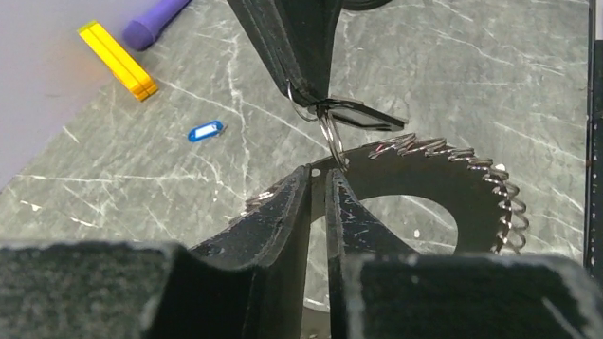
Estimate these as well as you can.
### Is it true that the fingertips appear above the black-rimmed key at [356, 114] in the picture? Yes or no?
No

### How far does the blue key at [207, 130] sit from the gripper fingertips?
About 42 centimetres

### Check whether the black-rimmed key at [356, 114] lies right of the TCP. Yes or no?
Yes

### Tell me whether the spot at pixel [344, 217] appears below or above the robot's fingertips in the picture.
Below

